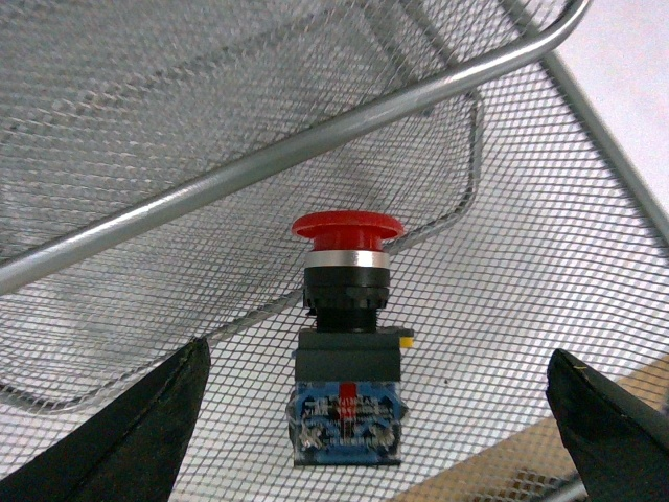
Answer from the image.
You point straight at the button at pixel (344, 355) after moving 0.006 meters left and 0.016 meters down.
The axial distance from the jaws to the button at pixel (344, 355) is 0.014 meters.
